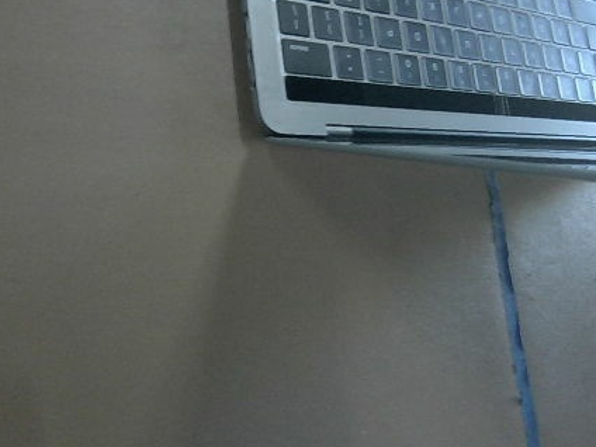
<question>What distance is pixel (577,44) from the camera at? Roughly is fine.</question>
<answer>416 millimetres</answer>
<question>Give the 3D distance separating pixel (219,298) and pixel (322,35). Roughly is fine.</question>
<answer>131 millimetres</answer>
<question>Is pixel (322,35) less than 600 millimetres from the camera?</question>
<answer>yes</answer>
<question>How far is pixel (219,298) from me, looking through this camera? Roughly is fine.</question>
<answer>260 millimetres</answer>
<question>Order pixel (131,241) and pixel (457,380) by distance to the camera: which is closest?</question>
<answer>pixel (131,241)</answer>
